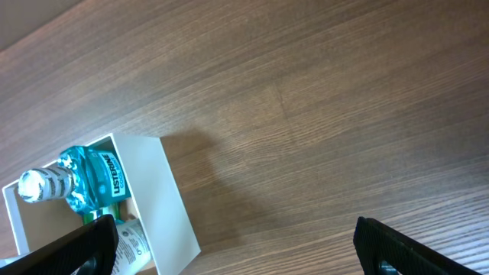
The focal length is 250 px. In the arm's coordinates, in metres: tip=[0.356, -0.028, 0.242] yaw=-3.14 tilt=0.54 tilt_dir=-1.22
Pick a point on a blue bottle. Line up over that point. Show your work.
Blue bottle: pixel (85, 180)
Spot straight below the gripper: (280, 175)
Error right in the picture ≈ -0.196 m
Error up in the picture ≈ -0.002 m
Picture right, in the arm's axes = (cos(yaw), sin(yaw)) = (cos(-3.14), sin(-3.14)) = (-1.000, -0.002)
Picture up, in the arm's axes = (-sin(yaw), cos(yaw)) = (0.002, -1.000)
Move = error right × picture right + error up × picture up = -0.196 × (-1.000, -0.002) + (-0.002) × (0.002, -1.000) = (0.196, 0.002) m
Target = tip + move = (0.356, -0.028) + (0.196, 0.002) = (0.552, -0.026) m
Length of the move = √(0.196² + 0.002²) = 0.196 m
Lined up before the move (within 0.02 m)? 0.196 ≥ 0.02, so no
